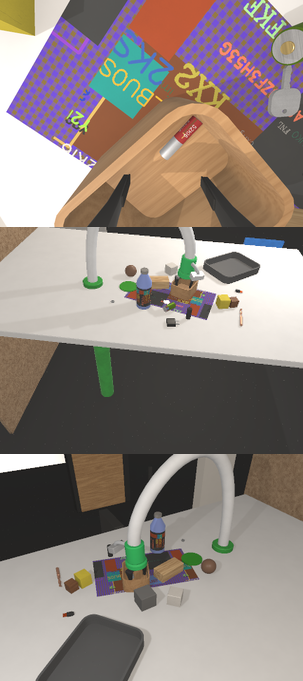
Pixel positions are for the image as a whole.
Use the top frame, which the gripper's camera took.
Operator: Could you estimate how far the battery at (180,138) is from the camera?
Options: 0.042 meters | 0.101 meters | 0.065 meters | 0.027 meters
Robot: 0.101 meters
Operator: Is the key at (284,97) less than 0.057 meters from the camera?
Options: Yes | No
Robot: No
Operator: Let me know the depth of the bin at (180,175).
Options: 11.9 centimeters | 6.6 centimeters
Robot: 11.9 centimeters
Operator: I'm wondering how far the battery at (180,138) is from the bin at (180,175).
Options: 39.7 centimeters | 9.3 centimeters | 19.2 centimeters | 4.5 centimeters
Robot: 4.5 centimeters
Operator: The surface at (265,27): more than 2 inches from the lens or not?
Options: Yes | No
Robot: Yes
